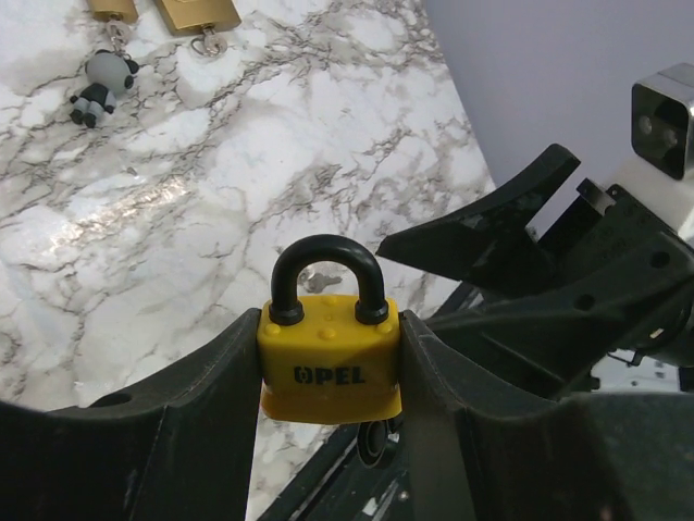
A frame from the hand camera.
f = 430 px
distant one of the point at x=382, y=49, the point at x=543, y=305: the point at x=382, y=49
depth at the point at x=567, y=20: 21.5 inches
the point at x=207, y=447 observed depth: 3.2 inches
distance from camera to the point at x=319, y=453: 14.8 inches
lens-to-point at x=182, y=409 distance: 2.8 inches
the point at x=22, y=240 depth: 10.1 inches
